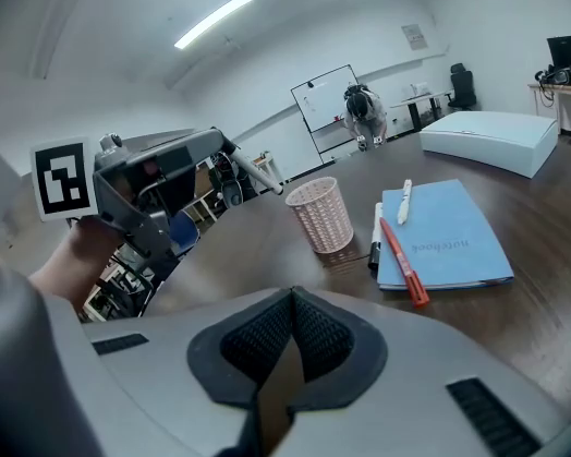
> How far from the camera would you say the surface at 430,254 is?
The surface at 430,254 is at a depth of 15.4 centimeters.
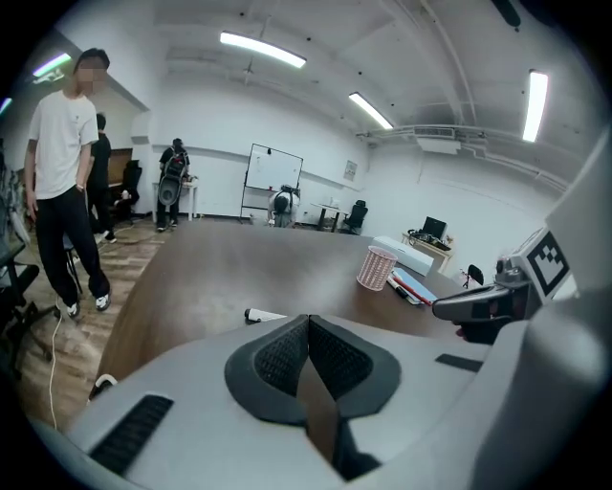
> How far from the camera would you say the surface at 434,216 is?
The surface at 434,216 is at a depth of 268.7 centimeters.
